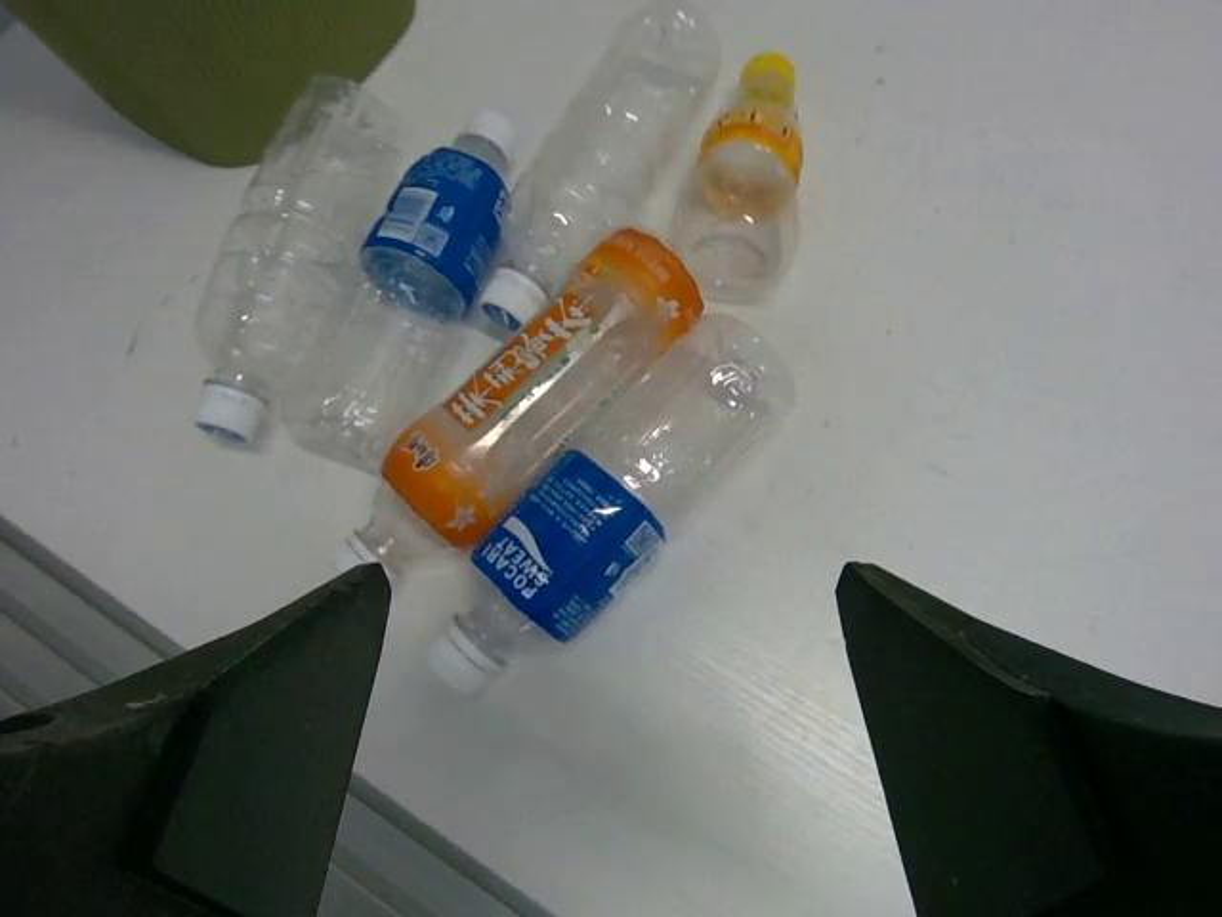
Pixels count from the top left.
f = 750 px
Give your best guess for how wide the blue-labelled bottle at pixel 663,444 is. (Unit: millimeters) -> 61
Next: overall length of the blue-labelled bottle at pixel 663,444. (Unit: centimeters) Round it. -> 24
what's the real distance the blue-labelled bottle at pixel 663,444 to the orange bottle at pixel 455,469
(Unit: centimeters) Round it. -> 10
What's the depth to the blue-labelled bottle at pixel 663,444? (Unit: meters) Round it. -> 0.37
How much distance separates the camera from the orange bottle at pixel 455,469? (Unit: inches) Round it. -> 13
